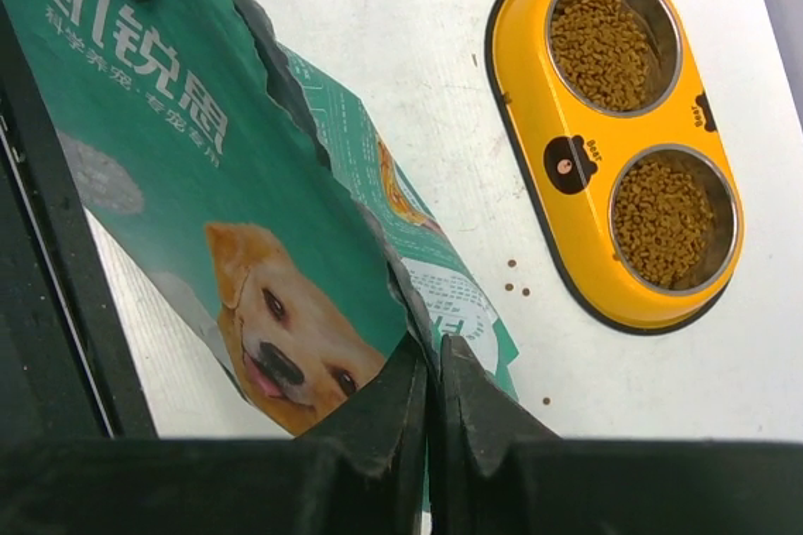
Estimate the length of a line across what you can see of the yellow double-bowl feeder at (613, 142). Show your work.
True size ≈ 18.7 cm
Edges: (523, 174), (709, 110)
Size in pixels = √((709 - 523)² + (174 - 110)²) = 197 px
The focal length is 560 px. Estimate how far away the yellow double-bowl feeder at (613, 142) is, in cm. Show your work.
Depth = focal length × true size / size in pixels = 560 × 18.7 / 197 = 53.2 cm
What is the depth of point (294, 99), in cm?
12.2
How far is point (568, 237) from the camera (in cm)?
50.3
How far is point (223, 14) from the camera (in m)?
0.12
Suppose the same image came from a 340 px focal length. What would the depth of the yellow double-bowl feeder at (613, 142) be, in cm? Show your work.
Depth = focal length × true size / size in pixels = 340 × 18.7 / 197 = 32.3 cm
